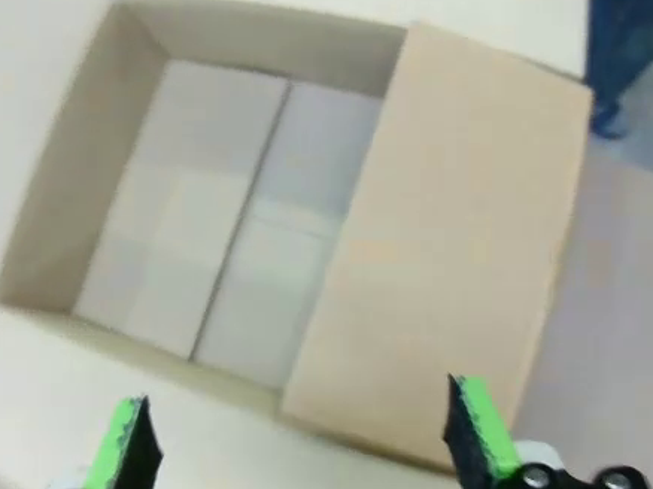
the camera and pixel (239, 67) more than 20 centimetres apart? Answer yes or no.
yes

Find the depth of pixel (149, 100). A rough figure will do. Spell it out.
forty-six centimetres

What's the depth of pixel (504, 276) in this frame? A rough figure will do. Spell it out.
twenty-nine centimetres

Compared with pixel (583, 254), is pixel (207, 479) farther from the camera? Answer yes or no.
no

Which is the more faraway one, pixel (264, 270) or pixel (445, 284)?
pixel (264, 270)

